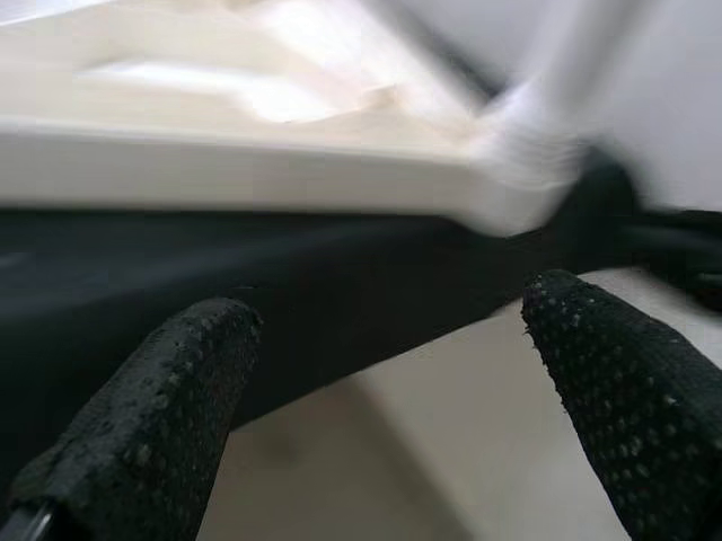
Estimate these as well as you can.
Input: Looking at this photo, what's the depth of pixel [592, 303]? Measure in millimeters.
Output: approximately 82 millimeters
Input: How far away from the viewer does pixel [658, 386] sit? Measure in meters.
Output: approximately 0.063 meters
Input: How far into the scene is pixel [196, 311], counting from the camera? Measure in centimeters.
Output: approximately 8.6 centimeters
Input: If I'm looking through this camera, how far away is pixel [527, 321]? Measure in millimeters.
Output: approximately 99 millimeters
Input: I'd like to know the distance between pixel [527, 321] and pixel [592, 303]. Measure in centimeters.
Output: approximately 1.9 centimeters
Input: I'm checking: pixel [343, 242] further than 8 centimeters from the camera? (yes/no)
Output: yes
